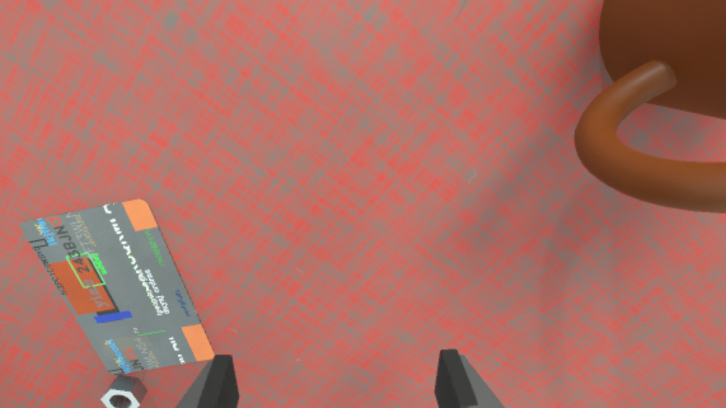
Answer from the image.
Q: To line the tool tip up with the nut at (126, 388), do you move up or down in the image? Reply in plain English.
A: In the wrist camera frame, the gripper points at the nut at (126, 388) by going down.
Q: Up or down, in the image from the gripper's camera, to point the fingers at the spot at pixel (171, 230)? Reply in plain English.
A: To be aimed dead at the spot at pixel (171, 230), I should move in my camera view up.
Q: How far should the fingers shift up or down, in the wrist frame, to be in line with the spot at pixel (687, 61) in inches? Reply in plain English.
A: The up/down offset of the spot at pixel (687, 61) from the tool axis, in the end effector's frame, is 3.8 in up.
